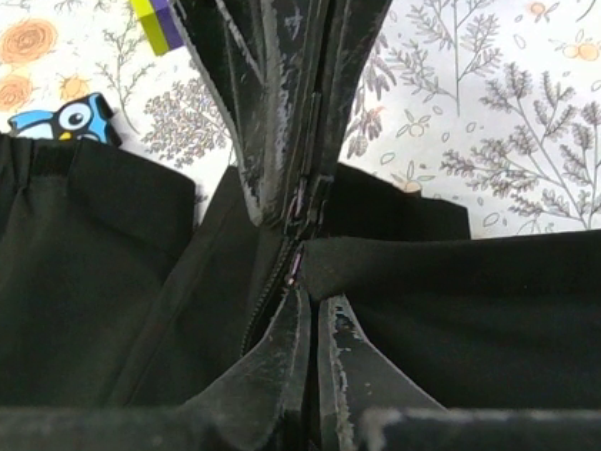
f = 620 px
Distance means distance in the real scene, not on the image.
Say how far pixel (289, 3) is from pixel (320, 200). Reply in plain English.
In the real scene, pixel (289, 3) and pixel (320, 200) are separated by 5.2 centimetres, point to point.
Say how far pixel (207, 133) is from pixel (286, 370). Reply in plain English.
In the real scene, pixel (207, 133) and pixel (286, 370) are separated by 26.8 centimetres, point to point.
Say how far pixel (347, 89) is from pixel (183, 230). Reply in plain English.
In the real scene, pixel (347, 89) and pixel (183, 230) are separated by 16.6 centimetres, point to point.
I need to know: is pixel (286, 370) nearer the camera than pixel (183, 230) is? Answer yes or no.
yes
